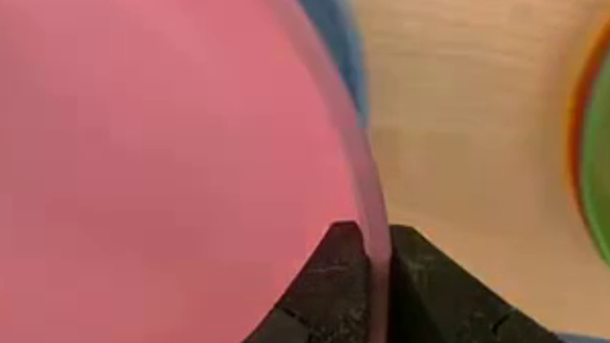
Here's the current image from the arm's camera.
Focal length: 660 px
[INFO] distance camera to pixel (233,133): 12.6 centimeters
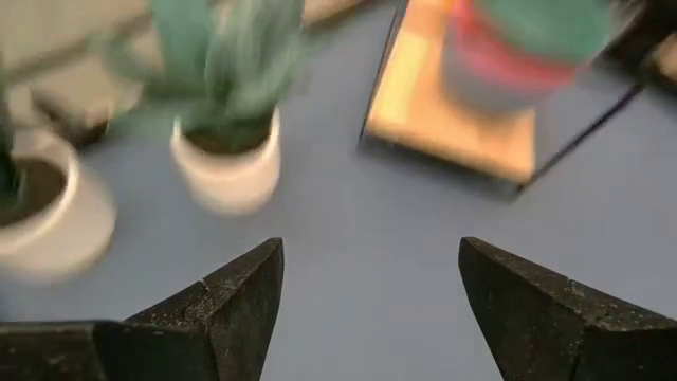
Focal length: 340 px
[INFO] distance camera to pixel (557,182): 43.0 centimeters
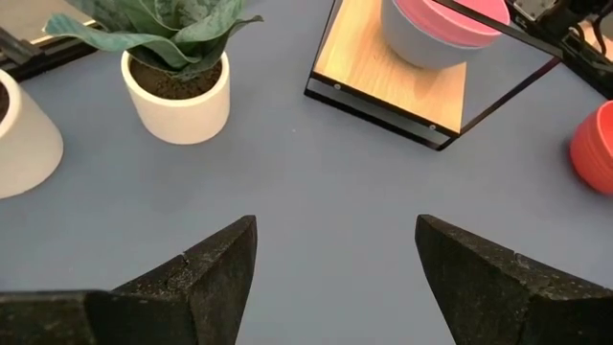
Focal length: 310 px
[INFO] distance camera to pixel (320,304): 30.1 centimeters
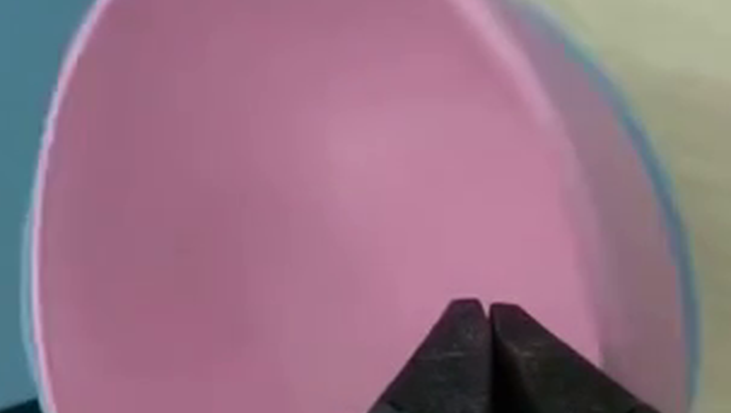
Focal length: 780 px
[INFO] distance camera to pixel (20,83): 33.9 centimeters
